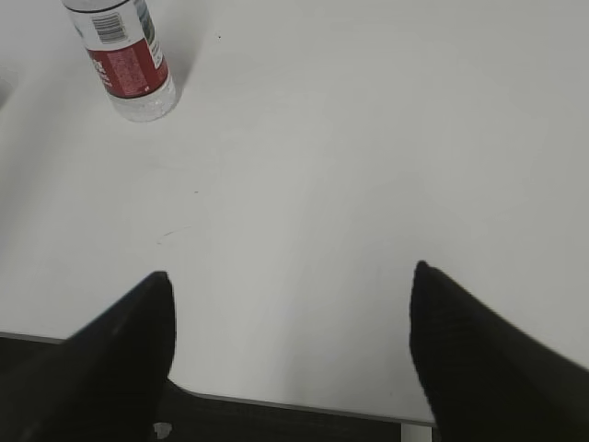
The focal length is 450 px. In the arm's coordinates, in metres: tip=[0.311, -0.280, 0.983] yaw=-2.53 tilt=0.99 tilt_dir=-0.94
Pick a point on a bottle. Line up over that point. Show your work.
Bottle: pixel (125, 58)
Going straight down, the gripper lands at: (297, 417)
Offset right in the picture ≈ -0.140 m
Offset up in the picture ≈ 0.272 m
Picture right, in the arm's axes = (cos(yaw), sin(yaw)) = (cos(-2.53), sin(-2.53)) = (-0.819, -0.574)
Picture up, in the arm's axes = (-sin(yaw), cos(yaw)) = (0.574, -0.819)
Move = offset right * picture right + offset up * picture up = -0.140 * (-0.819, -0.574) + 0.272 * (0.574, -0.819) = (0.271, -0.142) m
Goal = tip + move = (0.311, -0.280) + (0.271, -0.142) = (0.582, -0.422) m
Distance to move = sqrt(0.271^2 + (-0.142)^2) = 0.306 m
Lined up before moving (within 0.02 m)? 0.306 >= 0.02, so no
